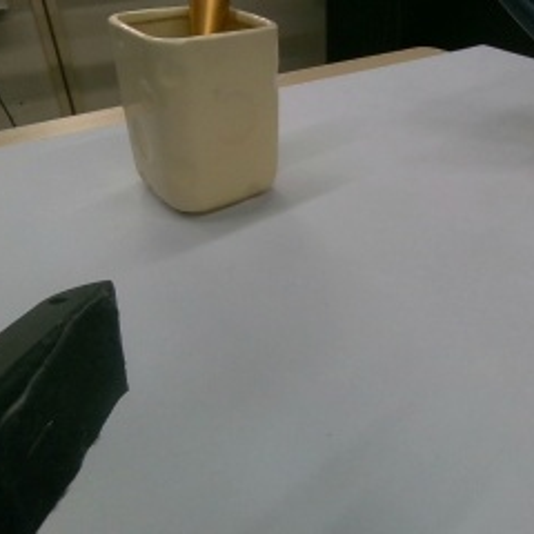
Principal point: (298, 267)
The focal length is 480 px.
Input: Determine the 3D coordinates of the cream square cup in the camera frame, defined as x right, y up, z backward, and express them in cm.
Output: [-5.4, 10.0, -26.1]
